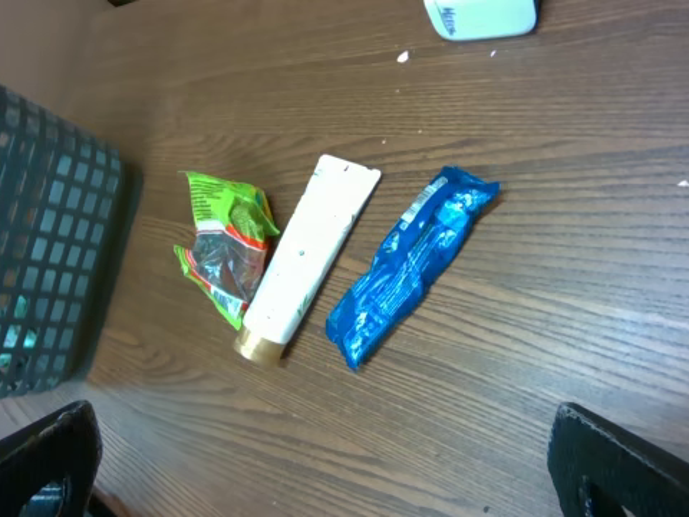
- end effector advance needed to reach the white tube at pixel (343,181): 372 mm
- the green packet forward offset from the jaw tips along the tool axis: 373 mm
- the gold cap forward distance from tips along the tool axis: 291 mm
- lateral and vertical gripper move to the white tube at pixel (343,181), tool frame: right by 19 mm, down by 51 mm
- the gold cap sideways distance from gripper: left by 63 mm
